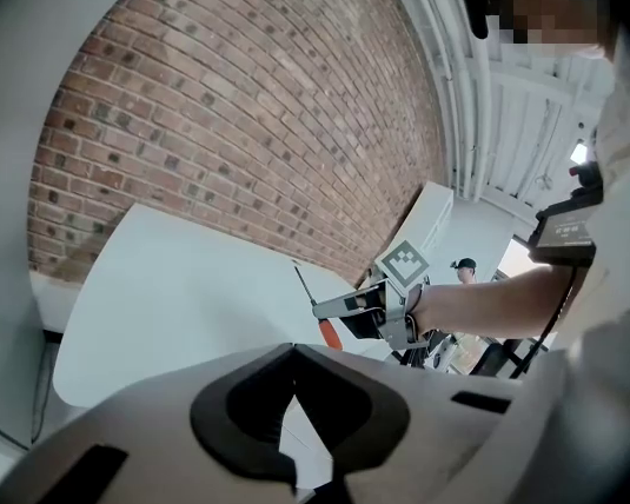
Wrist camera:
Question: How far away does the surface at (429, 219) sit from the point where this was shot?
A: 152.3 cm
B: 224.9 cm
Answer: A

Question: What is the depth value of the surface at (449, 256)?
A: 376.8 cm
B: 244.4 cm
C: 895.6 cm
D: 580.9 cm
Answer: B

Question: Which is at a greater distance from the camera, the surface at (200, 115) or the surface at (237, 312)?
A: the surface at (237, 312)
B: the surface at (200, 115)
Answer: B

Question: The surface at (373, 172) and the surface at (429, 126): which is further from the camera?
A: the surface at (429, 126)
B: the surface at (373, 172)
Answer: A

